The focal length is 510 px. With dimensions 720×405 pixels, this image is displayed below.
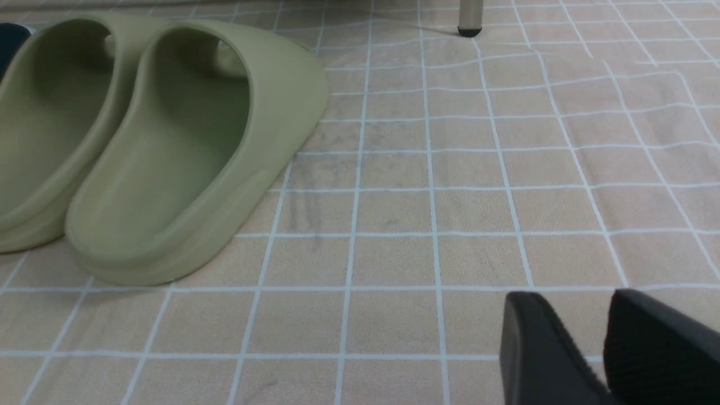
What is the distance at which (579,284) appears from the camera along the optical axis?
0.272 m

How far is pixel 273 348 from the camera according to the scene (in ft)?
0.866

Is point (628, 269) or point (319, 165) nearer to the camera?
point (628, 269)

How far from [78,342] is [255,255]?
0.106 metres

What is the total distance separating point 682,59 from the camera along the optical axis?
0.427m

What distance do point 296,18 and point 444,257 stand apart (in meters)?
0.398

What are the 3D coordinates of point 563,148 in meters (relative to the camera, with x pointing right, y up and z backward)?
(0.135, 0.045, -0.358)

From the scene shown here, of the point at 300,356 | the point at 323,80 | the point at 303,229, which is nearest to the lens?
the point at 300,356

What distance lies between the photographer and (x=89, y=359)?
0.274 meters

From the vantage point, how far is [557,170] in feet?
1.120

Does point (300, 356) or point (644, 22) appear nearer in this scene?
point (300, 356)

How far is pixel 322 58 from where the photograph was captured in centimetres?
49.6

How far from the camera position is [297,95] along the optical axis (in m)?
0.350

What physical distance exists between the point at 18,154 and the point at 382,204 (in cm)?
25.0

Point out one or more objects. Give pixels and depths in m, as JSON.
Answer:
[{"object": "rack leg", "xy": [469, 17], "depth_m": 0.484}]

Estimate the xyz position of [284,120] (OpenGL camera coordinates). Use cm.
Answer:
(-5.6, 6.0, -33.5)

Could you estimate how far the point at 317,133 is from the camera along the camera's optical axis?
0.403m

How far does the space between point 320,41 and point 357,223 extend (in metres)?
0.274
